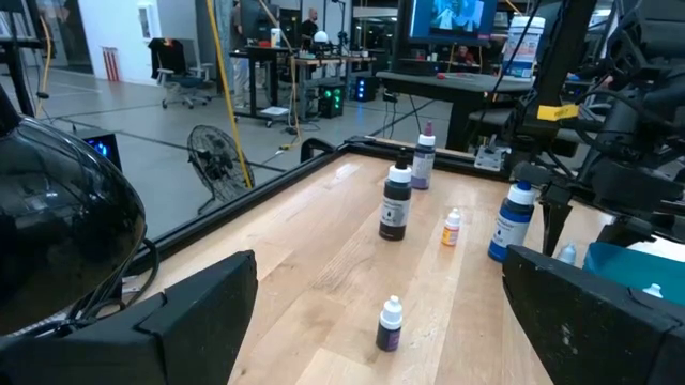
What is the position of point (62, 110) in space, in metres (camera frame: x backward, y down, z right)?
(-3.769, -0.948, -3.111)

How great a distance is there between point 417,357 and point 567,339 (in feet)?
0.706

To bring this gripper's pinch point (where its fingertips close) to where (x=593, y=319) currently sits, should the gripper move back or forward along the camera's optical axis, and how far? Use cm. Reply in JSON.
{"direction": "back", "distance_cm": 3.9}

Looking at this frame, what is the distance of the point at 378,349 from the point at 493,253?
0.733ft

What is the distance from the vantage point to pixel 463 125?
1.039 meters

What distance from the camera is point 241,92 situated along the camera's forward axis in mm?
4355

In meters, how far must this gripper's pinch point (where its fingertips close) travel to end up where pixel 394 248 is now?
0.334

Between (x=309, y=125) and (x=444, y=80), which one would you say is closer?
(x=444, y=80)

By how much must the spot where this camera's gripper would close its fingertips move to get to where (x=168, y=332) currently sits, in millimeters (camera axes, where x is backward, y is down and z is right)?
(47, 5, -42)

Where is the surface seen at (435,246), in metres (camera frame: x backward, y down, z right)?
(-0.447, 0.064, 0.115)

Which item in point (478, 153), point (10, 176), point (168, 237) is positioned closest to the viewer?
point (10, 176)

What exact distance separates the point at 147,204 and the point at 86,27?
4.224 meters

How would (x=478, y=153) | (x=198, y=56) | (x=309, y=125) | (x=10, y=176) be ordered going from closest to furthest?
(x=10, y=176) < (x=478, y=153) < (x=309, y=125) < (x=198, y=56)

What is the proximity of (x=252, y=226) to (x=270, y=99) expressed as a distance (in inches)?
164.15

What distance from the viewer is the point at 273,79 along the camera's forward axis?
13.460 feet

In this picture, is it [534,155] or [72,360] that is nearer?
[72,360]

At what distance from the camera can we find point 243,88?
170.39 inches

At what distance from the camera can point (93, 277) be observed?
191 millimetres

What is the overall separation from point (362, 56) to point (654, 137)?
4.086 m

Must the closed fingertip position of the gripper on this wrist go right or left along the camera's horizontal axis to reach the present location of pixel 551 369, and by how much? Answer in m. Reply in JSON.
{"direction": "right", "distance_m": 0.040}

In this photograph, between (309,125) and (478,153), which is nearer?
(478,153)

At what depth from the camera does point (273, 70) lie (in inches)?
159.21

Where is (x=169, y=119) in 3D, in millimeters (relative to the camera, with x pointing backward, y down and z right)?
(-3688, -830, -1882)

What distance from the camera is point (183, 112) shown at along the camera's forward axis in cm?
396.4

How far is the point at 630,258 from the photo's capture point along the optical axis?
0.335m

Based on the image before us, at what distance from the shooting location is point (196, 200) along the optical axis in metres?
2.147

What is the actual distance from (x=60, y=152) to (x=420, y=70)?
1183 millimetres
